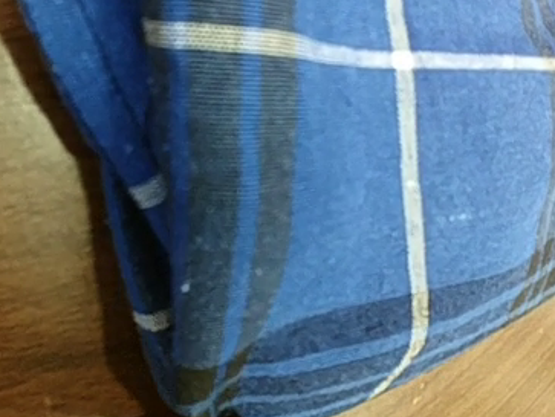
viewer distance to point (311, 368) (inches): 4
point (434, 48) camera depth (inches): 4
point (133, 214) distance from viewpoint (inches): 3
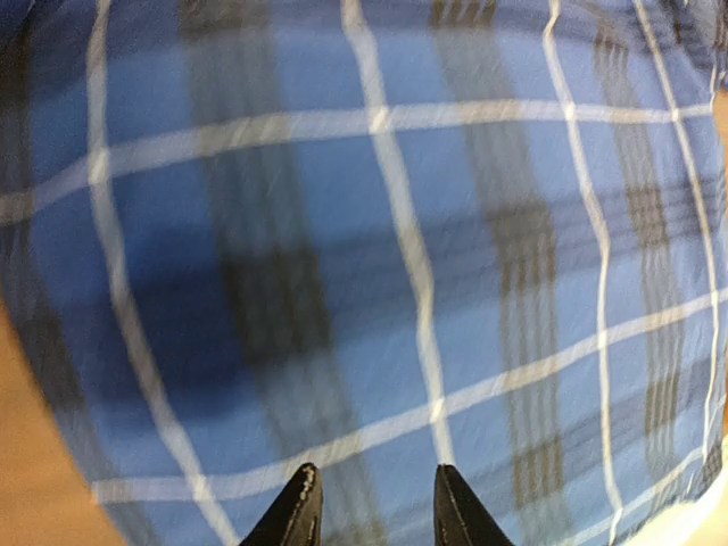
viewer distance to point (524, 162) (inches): 6
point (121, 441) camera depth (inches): 5
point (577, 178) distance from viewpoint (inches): 7
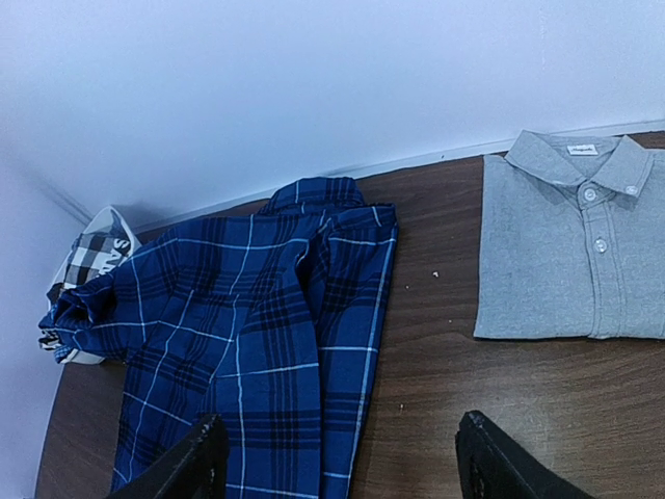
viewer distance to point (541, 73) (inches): 13
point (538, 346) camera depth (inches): 10
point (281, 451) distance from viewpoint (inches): 12
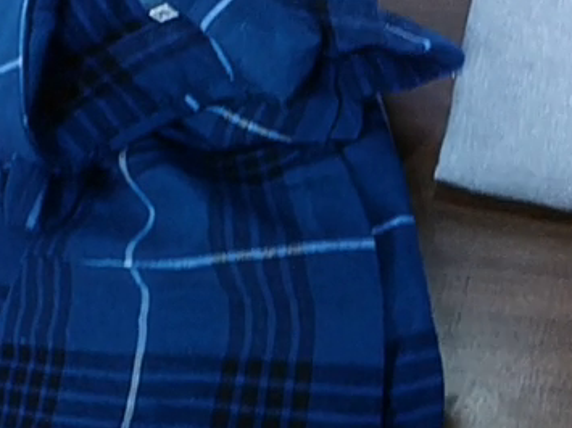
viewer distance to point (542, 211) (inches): 8
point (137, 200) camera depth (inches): 9
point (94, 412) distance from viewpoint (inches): 8
